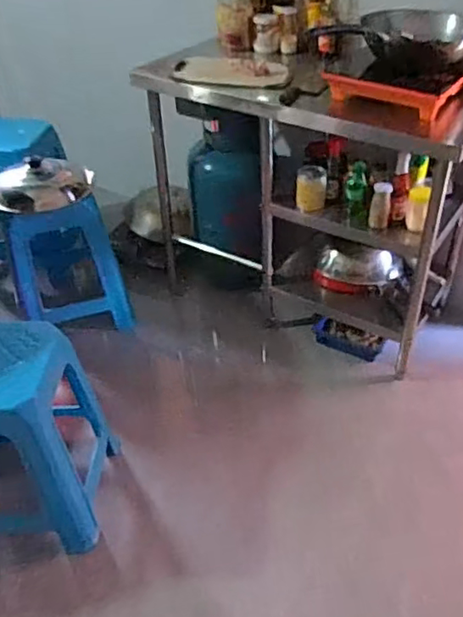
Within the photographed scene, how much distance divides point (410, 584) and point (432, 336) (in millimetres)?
804

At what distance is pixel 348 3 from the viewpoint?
1780mm

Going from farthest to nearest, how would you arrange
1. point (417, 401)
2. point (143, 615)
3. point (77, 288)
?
point (77, 288) > point (417, 401) > point (143, 615)

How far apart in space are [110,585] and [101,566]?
0.163 ft

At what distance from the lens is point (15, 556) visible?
1.43 meters

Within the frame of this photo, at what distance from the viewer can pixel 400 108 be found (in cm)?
148.9

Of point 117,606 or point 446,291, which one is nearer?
point 117,606

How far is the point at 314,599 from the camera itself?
1.30m

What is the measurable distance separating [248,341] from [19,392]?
39.47 inches

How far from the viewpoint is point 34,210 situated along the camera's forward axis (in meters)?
1.88

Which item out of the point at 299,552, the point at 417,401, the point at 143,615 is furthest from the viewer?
the point at 417,401

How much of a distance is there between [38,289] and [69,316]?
138mm

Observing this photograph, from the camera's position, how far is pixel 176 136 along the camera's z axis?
2.38m

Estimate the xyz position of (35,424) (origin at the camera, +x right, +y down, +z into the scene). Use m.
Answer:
(-0.415, 0.250, 1.295)

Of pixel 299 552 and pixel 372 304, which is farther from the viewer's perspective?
pixel 372 304

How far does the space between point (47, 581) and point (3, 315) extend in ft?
3.57

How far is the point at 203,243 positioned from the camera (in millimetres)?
2069

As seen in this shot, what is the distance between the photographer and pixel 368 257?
1.87 meters

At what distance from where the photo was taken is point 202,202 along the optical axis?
2.05 m

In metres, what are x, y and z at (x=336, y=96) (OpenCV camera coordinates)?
(0.280, -0.556, 1.586)

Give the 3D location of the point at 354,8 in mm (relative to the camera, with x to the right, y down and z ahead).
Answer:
(368, -880, 1784)

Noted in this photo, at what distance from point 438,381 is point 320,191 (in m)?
0.70

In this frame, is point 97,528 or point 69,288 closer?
point 97,528
